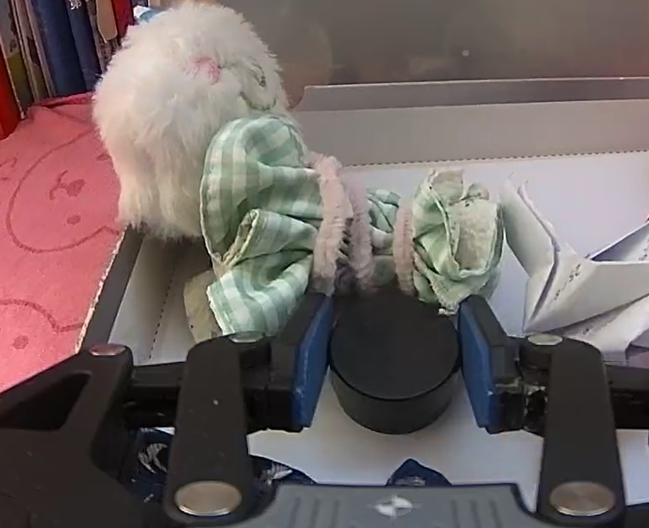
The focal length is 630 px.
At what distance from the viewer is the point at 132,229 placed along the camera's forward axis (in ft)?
0.585

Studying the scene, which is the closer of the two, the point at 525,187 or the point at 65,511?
the point at 65,511

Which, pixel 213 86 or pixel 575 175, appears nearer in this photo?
pixel 213 86

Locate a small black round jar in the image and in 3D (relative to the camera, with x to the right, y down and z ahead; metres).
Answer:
(393, 376), at (0.016, 0.027, 0.151)

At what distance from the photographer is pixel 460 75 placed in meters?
0.254

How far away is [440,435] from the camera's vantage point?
16.0 cm

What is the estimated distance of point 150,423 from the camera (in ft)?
0.316

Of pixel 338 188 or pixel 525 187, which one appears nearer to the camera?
pixel 338 188

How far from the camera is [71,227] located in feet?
0.770

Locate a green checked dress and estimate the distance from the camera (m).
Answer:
(257, 195), 0.159 m

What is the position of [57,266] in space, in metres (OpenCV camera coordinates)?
(-0.098, 0.004, 0.219)

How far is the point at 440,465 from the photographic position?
0.504 ft

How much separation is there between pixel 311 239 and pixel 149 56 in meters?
0.068

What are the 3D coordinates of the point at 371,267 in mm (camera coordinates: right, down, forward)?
(12, 1, 163)

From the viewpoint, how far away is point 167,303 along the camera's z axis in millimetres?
192

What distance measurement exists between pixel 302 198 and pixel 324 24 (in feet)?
0.385

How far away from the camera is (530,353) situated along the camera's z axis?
10.7 cm

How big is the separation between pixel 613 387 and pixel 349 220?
0.087 meters

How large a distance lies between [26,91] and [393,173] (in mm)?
198
